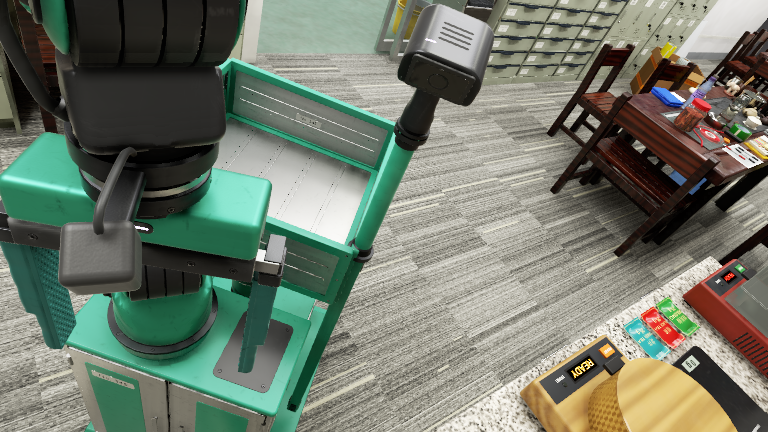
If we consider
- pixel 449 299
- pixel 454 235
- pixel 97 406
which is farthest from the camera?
pixel 454 235

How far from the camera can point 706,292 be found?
1.258m

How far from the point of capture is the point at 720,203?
369.8 centimetres

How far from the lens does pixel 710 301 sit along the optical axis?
4.117ft

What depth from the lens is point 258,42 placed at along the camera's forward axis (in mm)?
3251

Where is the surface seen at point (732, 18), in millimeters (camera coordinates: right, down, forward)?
(5166, -2928, 6732)

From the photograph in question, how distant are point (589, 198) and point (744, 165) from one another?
88.1 centimetres

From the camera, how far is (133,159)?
0.210 m

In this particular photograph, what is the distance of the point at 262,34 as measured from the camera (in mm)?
3350

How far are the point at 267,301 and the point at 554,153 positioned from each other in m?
3.506

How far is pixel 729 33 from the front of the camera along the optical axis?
709.2cm

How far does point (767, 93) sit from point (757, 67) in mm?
3013

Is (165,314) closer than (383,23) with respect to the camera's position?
Yes

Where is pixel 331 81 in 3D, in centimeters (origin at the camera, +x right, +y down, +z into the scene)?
(-36.9, -94.5, 319.1)

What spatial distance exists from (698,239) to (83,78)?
3.894m

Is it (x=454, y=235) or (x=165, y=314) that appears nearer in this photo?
(x=165, y=314)

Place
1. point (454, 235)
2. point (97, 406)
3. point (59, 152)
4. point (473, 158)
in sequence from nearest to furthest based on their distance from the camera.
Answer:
point (59, 152) < point (97, 406) < point (454, 235) < point (473, 158)

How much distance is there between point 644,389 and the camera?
32.52 inches

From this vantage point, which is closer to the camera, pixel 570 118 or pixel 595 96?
pixel 595 96

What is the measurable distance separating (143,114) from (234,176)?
0.250 feet

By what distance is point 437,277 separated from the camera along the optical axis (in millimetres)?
2216

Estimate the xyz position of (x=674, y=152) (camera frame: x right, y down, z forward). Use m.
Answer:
(1.552, -0.339, 2.427)

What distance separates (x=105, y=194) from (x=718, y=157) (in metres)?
3.031
